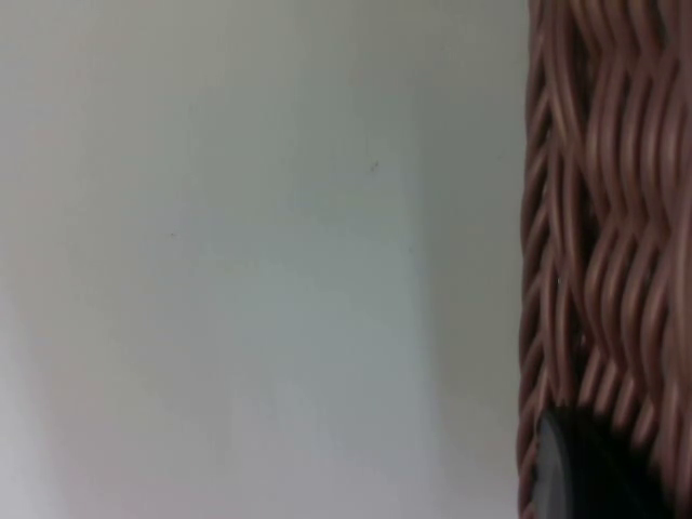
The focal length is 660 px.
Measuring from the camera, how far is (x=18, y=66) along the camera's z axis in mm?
195

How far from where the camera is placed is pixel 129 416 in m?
0.22

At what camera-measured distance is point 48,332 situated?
207 mm

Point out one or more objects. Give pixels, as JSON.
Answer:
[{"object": "woven wall", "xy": [606, 216]}]

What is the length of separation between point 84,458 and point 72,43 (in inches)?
5.07

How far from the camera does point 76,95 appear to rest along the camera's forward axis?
0.20 m

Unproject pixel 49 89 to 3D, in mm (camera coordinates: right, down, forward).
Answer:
(-89, -54, 198)

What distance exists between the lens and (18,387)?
0.673 ft

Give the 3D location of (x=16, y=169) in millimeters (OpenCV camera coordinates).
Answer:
(-99, -30, 198)

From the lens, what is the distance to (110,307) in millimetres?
213

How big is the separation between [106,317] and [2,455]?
0.05 m

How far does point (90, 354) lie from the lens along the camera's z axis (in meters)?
0.21

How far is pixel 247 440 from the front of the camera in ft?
0.73

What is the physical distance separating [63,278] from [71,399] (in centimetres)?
3.9

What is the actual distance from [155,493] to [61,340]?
5.8cm
